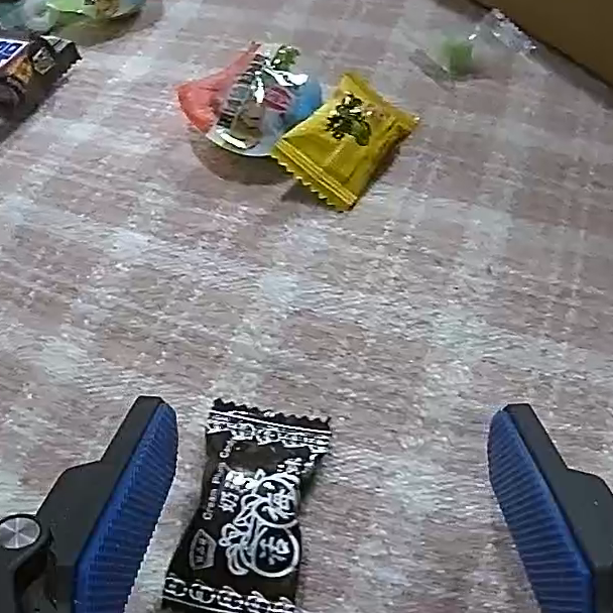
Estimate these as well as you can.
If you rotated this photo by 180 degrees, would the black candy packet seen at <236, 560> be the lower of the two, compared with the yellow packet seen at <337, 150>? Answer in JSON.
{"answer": "no"}
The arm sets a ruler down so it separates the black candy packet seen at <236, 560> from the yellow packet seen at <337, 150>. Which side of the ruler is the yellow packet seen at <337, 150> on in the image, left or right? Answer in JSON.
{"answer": "right"}
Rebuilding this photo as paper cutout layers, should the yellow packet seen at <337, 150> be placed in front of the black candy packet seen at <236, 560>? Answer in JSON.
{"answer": "no"}
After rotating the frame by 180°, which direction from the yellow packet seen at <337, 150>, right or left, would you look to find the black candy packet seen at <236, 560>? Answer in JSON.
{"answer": "right"}
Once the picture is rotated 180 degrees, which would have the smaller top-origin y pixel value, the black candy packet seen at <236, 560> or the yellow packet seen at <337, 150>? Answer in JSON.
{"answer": "the black candy packet"}
